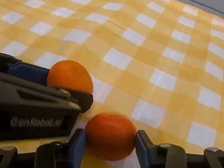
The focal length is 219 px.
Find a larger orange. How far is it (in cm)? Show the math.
Pixel: (70, 76)
Edges: (49, 71), (91, 79)
Apparent size = √((91 − 49)² + (79 − 71)²) = 43 px
True size ≈ 3.9 cm
Distance from the camera = focal length × true size / apparent size = 219 × 3.9 / 43 = 19.9 cm
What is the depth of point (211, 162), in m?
0.079
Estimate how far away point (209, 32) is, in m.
0.362
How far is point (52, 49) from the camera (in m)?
0.267
